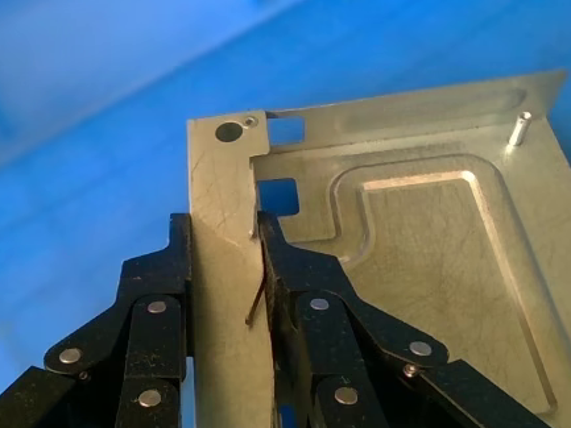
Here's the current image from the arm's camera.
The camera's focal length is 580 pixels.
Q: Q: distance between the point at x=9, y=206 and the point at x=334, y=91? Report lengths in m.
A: Estimated: 0.159 m.
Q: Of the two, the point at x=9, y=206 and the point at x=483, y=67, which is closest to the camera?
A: Pretty sure it's the point at x=9, y=206.
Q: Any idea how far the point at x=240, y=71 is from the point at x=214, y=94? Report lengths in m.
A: ~0.019 m
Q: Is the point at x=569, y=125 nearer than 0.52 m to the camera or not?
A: yes
